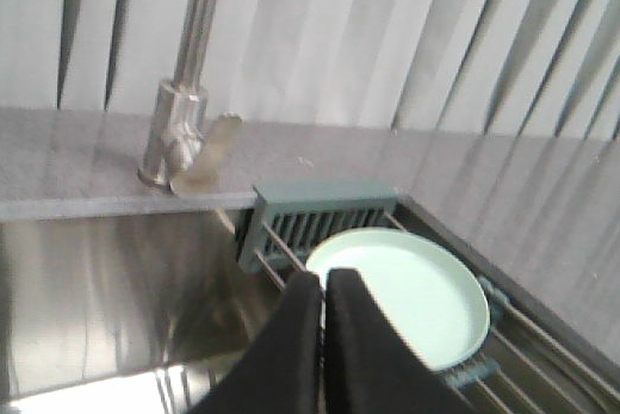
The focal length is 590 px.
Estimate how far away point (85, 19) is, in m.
0.596
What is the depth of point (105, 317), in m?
0.554
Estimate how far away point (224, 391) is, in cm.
7.5
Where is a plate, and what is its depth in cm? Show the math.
Location: (423, 290)
Endpoints: (341, 232), (481, 343)
Size in pixels = √((481 - 341)² + (343 - 232)²) = 179 px
True size ≈ 18.0 cm
Distance from the camera = focal length × true size / size in pixels = 590 × 18.0 / 179 = 59.3 cm
